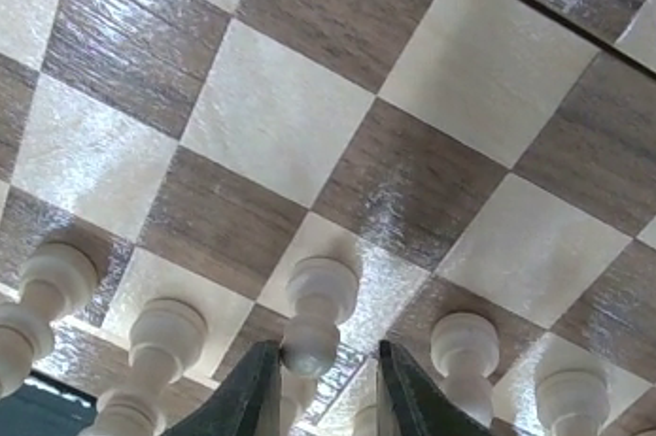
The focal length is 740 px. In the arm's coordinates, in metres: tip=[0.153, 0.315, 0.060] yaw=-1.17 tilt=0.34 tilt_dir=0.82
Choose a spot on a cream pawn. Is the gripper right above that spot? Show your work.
Cream pawn: at (318, 297)
Going straight down, the gripper lands at: (325, 359)
Gap right in the image ≈ -0.003 m
Gap up in the image ≈ 0.006 m
Image right, in the arm's axes = (cos(yaw), sin(yaw)) = (cos(-1.17), sin(-1.17)) = (0.390, -0.921)
Image up, in the arm's axes = (-sin(yaw), cos(yaw)) = (0.921, 0.390)
Move = gap right * image right + gap up * image up = -0.003 * (0.390, -0.921) + 0.006 * (0.921, 0.390) = (0.004, 0.005) m
New position = tip + move = (0.153, 0.315) + (0.004, 0.005) = (0.157, 0.320) m
Length of the move = sqrt(0.004^2 + 0.005^2) = 0.006 m
Lined up (within 0.02 m)? 0.006 < 0.02, so yes
